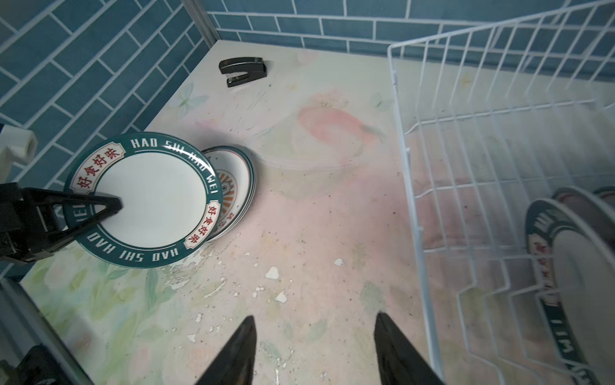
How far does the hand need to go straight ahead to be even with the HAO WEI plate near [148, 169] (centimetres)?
Approximately 23.4 cm.
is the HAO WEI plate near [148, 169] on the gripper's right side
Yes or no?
No.
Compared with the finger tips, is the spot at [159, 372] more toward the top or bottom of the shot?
Bottom.
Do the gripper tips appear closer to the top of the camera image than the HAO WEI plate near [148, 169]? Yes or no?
No.
